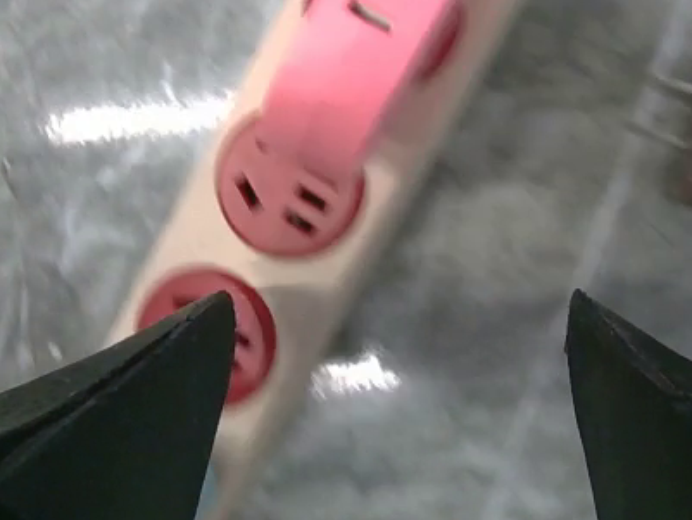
Q1. Who's farther from the camera here, the surface at (x=316, y=277) or the surface at (x=168, y=213)?
A1. the surface at (x=168, y=213)

Q2. Distance of the surface at (x=201, y=410) from the lens? In cm, please.
A2. about 13.5 cm

Q3. What's the camera's distance to the surface at (x=442, y=208)? In cm, please.
A3. about 18.5 cm

Q4. Tell me: the surface at (x=85, y=310) or the surface at (x=551, y=128), which is nearer the camera?
A4. the surface at (x=551, y=128)

